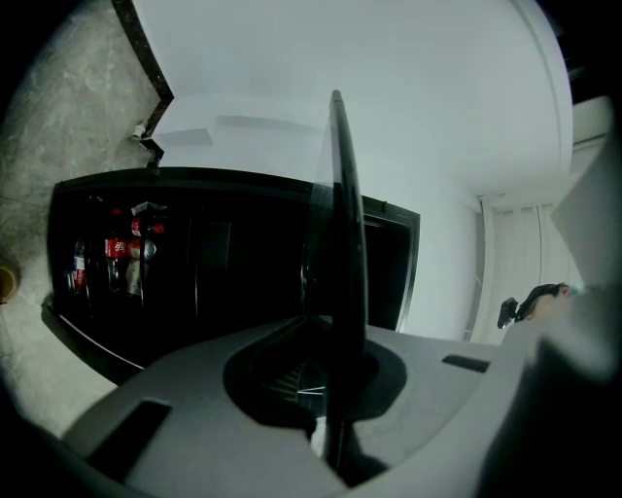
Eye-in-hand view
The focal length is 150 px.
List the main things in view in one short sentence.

In view are a dark cabinet, some bottles with red labels, a white wall, a tiled floor, pale curtains, part of a person's head and parts of the gripper.

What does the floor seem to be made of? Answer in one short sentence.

The floor seems to be made of grey stone or ceramic tile.

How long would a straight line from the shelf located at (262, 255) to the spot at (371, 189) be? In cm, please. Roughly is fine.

59

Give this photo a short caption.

Gripper camera view of bottles in a dark cabinet

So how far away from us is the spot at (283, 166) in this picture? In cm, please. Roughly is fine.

57

